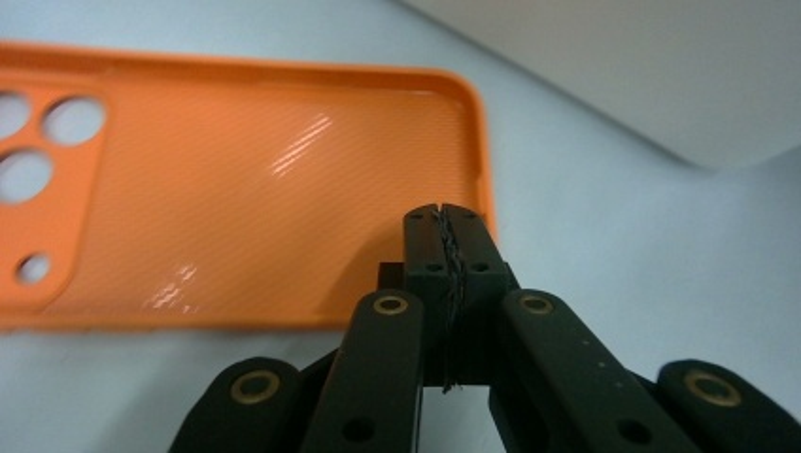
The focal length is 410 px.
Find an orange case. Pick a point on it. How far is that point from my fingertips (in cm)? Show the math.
Where the fingertips would meet: at (435, 253), depth ~ 11.4 cm
Orange case: at (212, 219), depth ~ 11.2 cm
Forward = object depth - fingertip depth = 11.2 - 11.4 = -0.2 cm
Right of the fingertips ~ -6.1 cm
Down from the fingertips ~ -0.9 cm
Total distance = sqrt(forward**2 + right**2 + down**2) = sqrt((-0.2)**2 + (-6.1)**2 + (-0.9)**2) = 6.2 cm
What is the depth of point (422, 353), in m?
0.060
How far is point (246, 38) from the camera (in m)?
0.134
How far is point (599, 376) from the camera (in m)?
0.054
